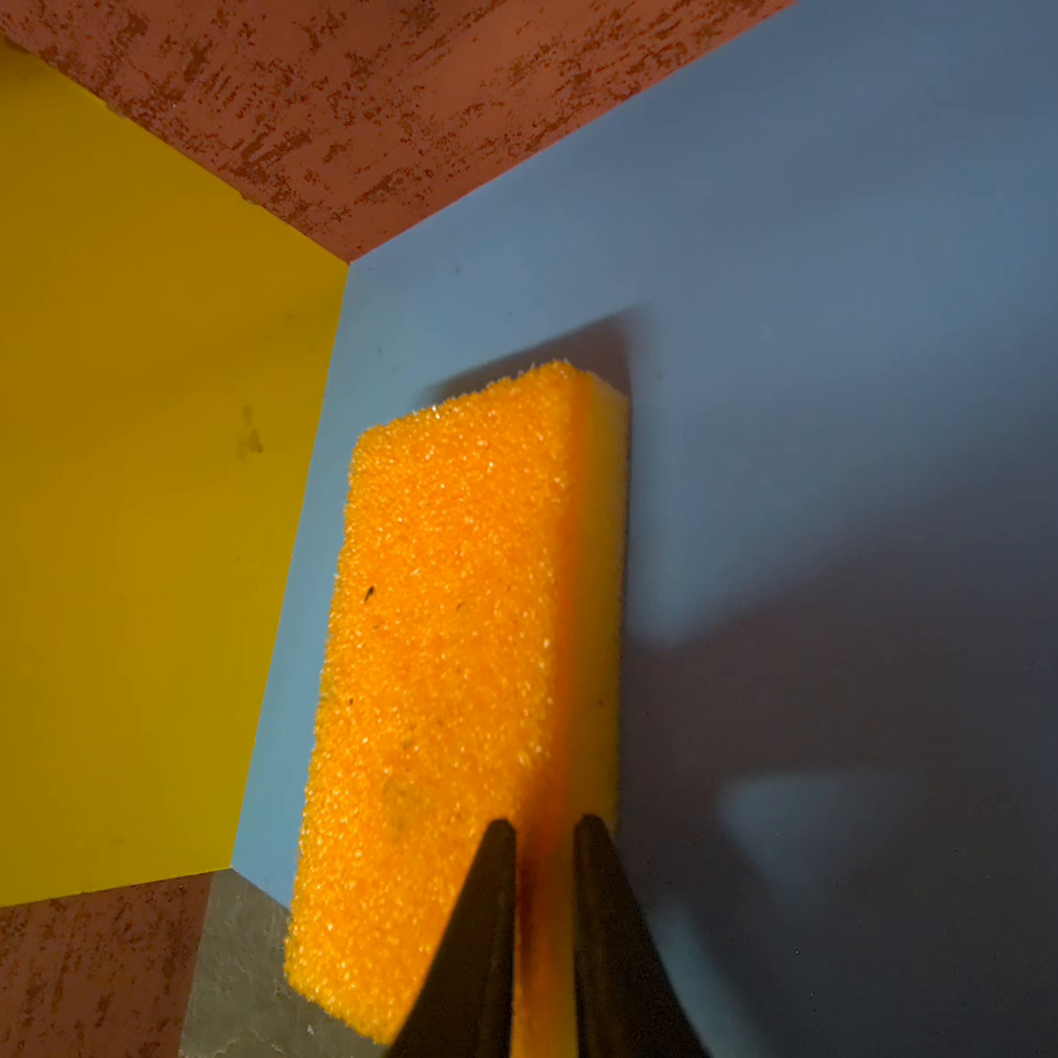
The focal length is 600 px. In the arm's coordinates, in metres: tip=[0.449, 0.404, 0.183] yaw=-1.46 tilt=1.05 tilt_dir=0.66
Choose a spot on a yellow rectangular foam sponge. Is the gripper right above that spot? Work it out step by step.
Yellow rectangular foam sponge: pixel (465, 721)
Going straight down, the gripper lands at: (601, 840)
Gap right in the image ≈ -0.011 m
Gap up in the image ≈ 0.018 m
Image right, in the arm's axes = (cos(yaw), sin(yaw)) = (cos(-1.46), sin(-1.46)) = (0.111, -0.994)
Image up, in the arm's axes = (-sin(yaw), cos(yaw)) = (0.994, 0.111)
Move = gap right × image right + gap up × image up = -0.011 × (0.111, -0.994) + 0.018 × (0.994, 0.111) = (0.017, 0.013) m
Target = tip + move = (0.449, 0.404) + (0.017, 0.013) = (0.466, 0.417) m
Distance to move = √(0.017² + 0.013²) = 0.021 m
Lined up (within 0.02 m)? 0.021 ≥ 0.02, so no
